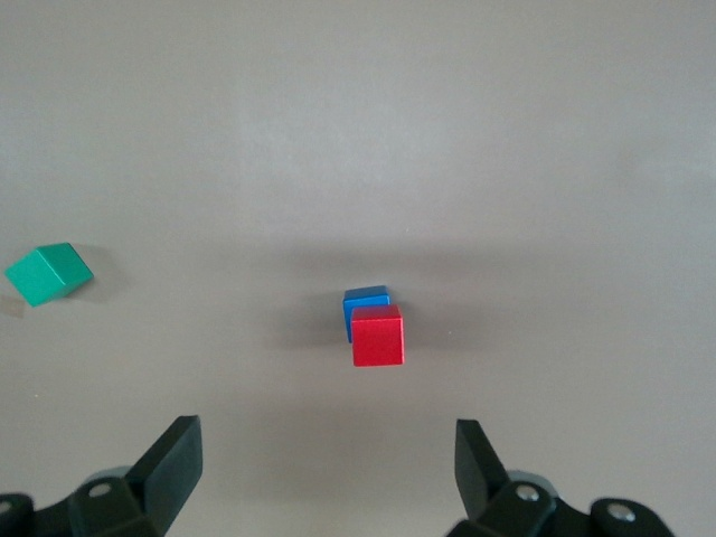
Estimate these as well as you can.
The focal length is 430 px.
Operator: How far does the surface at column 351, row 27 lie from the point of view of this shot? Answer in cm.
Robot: Somewhere near 46 centimetres.
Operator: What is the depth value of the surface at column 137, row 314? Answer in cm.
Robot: Estimated at 52 centimetres.
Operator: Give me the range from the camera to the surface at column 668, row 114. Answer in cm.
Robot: Somewhere near 47 centimetres.
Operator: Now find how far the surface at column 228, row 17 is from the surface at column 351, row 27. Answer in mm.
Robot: About 132 millimetres, straight-line.
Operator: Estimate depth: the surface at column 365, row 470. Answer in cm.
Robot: Its depth is about 55 centimetres.
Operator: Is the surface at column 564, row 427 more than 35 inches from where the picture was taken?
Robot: no
